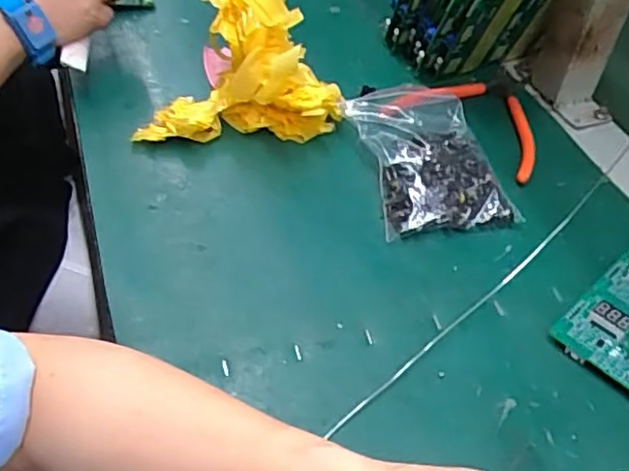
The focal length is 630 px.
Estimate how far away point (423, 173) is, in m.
0.481
